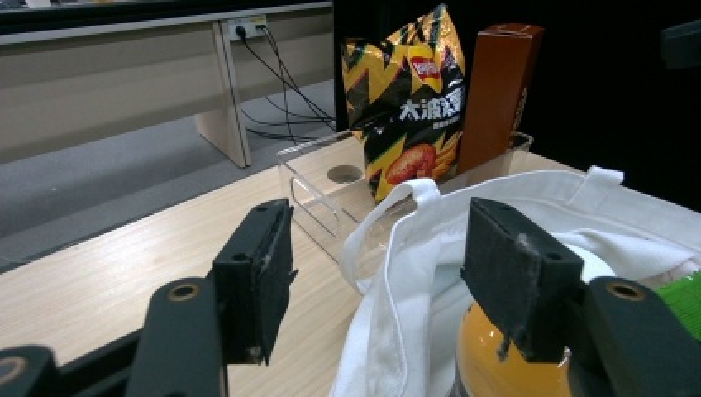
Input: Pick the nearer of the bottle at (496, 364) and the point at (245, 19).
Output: The bottle at (496, 364)
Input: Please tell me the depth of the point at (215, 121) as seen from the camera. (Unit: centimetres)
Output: 182.5 centimetres
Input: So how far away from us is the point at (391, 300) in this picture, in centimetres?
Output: 15.8 centimetres
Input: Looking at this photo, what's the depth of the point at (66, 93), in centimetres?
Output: 119.2 centimetres
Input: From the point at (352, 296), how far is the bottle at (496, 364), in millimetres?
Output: 198 millimetres
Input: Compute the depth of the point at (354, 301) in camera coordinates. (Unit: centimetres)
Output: 32.4 centimetres
